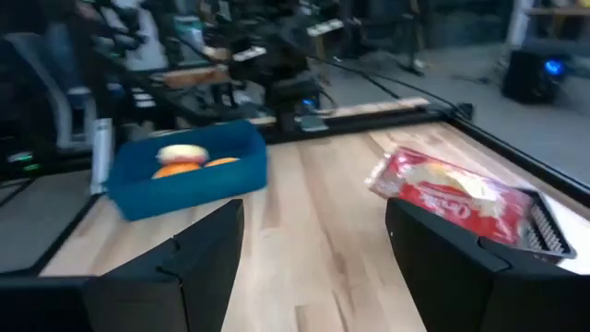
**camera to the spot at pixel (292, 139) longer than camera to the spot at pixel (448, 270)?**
yes

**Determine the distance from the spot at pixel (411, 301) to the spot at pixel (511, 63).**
362 cm

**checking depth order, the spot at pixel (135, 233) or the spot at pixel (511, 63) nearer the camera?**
the spot at pixel (135, 233)

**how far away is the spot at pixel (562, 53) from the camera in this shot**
262 cm

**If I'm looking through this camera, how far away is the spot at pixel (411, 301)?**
30 cm

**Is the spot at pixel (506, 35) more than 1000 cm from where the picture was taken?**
no

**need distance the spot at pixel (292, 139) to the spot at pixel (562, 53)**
320 cm

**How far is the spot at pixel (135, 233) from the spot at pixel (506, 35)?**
610 cm

